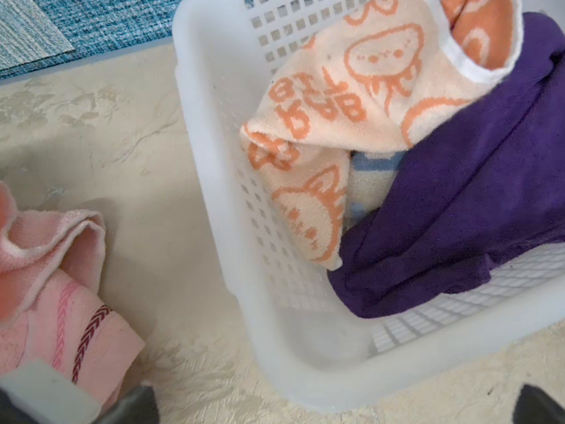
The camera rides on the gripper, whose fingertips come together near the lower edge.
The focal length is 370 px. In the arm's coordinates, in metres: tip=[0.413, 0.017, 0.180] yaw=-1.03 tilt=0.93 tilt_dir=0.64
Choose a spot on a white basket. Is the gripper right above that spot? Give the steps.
White basket: pixel (190, 119)
Spot straight below the gripper: (353, 407)
Gap right in the picture: about -0.088 m
Gap up in the picture: about 0.138 m
Picture right, in the arm's axes = (cos(yaw), sin(yaw)) = (cos(-1.03), sin(-1.03)) = (0.515, -0.857)
Picture up, in the arm's axes = (-sin(yaw), cos(yaw)) = (0.857, 0.515)
Move = gap right * picture right + gap up * picture up = -0.088 * (0.515, -0.857) + 0.138 * (0.857, 0.515) = (0.073, 0.146) m
Goal = tip + move = (0.413, 0.017) + (0.073, 0.146) = (0.486, 0.163) m
Length of the move = sqrt(0.073^2 + 0.146^2) = 0.163 m
Lined up (within 0.02 m)? 0.163 >= 0.02, so no
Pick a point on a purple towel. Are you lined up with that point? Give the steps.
Purple towel: pixel (527, 165)
Spot straight below the gripper: (353, 407)
Gap right in the picture: about 0.097 m
Gap up in the picture: about 0.110 m
Picture right, in the arm's axes = (cos(yaw), sin(yaw)) = (cos(-1.03), sin(-1.03)) = (0.515, -0.857)
Picture up, in the arm's axes = (-sin(yaw), cos(yaw)) = (0.857, 0.515)
Move = gap right * picture right + gap up * picture up = 0.097 * (0.515, -0.857) + 0.110 * (0.857, 0.515) = (0.144, -0.026) m
Goal = tip + move = (0.413, 0.017) + (0.144, -0.026) = (0.557, -0.009) m
Length of the move = sqrt(0.144^2 + (-0.026)^2) = 0.146 m
Lined up (within 0.02 m)? 0.146 >= 0.02, so no
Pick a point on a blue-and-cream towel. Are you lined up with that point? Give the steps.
Blue-and-cream towel: pixel (377, 176)
Spot straight below the gripper: (353, 407)
Gap right in the picture: about 0.015 m
Gap up in the picture: about 0.120 m
Picture right, in the arm's axes = (cos(yaw), sin(yaw)) = (cos(-1.03), sin(-1.03)) = (0.515, -0.857)
Picture up, in the arm's axes = (-sin(yaw), cos(yaw)) = (0.857, 0.515)
Move = gap right * picture right + gap up * picture up = 0.015 * (0.515, -0.857) + 0.120 * (0.857, 0.515) = (0.111, 0.049) m
Goal = tip + move = (0.413, 0.017) + (0.111, 0.049) = (0.524, 0.066) m
Length of the move = sqrt(0.111^2 + 0.049^2) = 0.121 m
Lined up (within 0.02 m)? 0.121 >= 0.02, so no
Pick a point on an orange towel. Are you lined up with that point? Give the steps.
Orange towel: pixel (363, 73)
Spot straight below the gripper: (353, 407)
Gap right in the picture: about 0.011 m
Gap up in the picture: about 0.160 m
Picture right, in the arm's axes = (cos(yaw), sin(yaw)) = (cos(-1.03), sin(-1.03)) = (0.515, -0.857)
Picture up, in the arm's axes = (-sin(yaw), cos(yaw)) = (0.857, 0.515)
Move = gap right * picture right + gap up * picture up = 0.011 * (0.515, -0.857) + 0.160 * (0.857, 0.515) = (0.143, 0.073) m
Goal = tip + move = (0.413, 0.017) + (0.143, 0.073) = (0.556, 0.090) m
Length of the move = sqrt(0.143^2 + 0.073^2) = 0.161 m
Lined up (within 0.02 m)? 0.161 >= 0.02, so no
